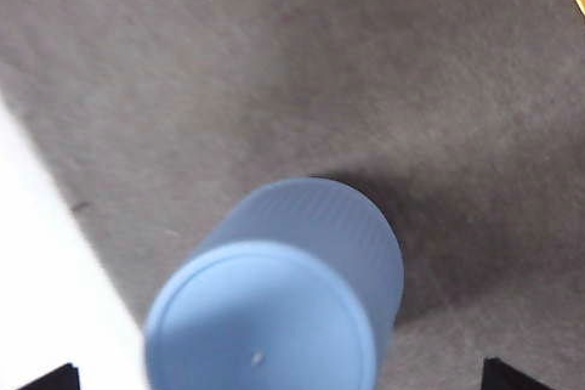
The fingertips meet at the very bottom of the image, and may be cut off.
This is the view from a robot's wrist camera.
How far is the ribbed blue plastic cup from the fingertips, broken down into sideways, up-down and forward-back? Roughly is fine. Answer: 0.00 metres left, 0.00 metres up and 0.02 metres forward
